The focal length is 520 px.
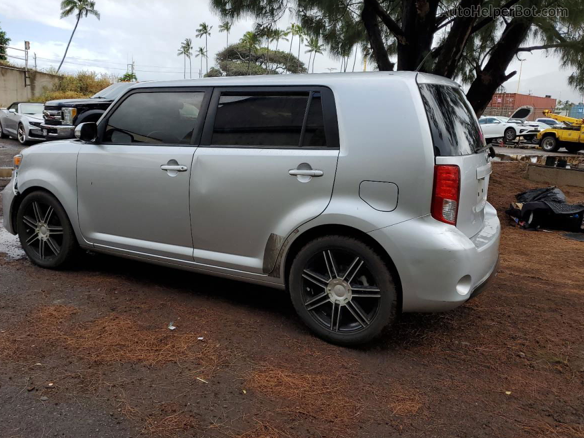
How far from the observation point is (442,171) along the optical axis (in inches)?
123

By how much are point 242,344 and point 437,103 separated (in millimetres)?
2031

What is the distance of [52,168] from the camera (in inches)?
183

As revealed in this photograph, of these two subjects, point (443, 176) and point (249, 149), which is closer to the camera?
point (443, 176)

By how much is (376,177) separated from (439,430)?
4.81ft

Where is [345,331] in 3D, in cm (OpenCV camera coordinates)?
(35, 74, 345)

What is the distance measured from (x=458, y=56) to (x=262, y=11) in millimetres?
3057

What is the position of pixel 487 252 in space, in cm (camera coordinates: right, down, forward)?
(129, 22, 345)

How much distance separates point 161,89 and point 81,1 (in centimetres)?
4935

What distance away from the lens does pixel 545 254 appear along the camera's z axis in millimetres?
6294

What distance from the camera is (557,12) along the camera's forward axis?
677 centimetres

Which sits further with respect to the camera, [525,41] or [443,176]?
[525,41]

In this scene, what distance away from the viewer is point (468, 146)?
3.47 metres

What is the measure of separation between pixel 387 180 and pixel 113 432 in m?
2.05

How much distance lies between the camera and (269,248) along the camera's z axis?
365 centimetres

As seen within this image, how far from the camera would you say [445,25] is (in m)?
7.58

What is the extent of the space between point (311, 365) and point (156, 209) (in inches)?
69.7

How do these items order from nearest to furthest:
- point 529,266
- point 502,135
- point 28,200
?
1. point 28,200
2. point 529,266
3. point 502,135

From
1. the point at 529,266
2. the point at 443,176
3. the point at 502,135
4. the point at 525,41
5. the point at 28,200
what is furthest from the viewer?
the point at 502,135

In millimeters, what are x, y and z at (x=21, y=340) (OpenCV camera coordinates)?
(-1778, 797, 3399)

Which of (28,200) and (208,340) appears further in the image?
(28,200)

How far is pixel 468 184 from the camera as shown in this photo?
3.30m

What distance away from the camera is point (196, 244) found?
397 cm
